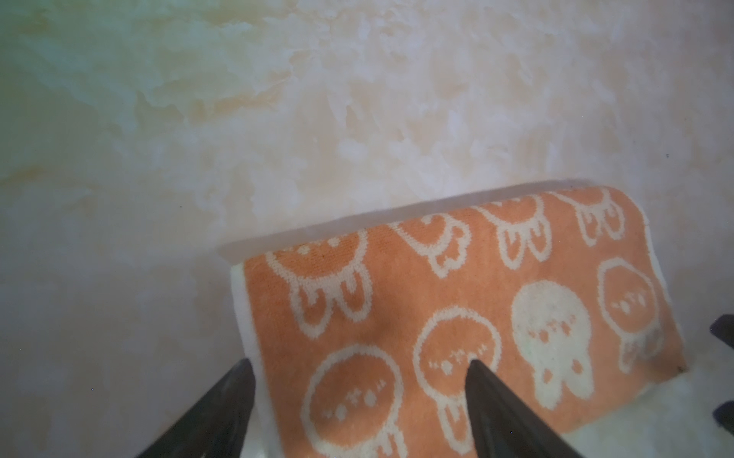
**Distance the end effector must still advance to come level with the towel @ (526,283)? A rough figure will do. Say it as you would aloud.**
Six centimetres.

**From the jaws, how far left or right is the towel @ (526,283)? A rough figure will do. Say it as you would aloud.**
Right by ten centimetres.

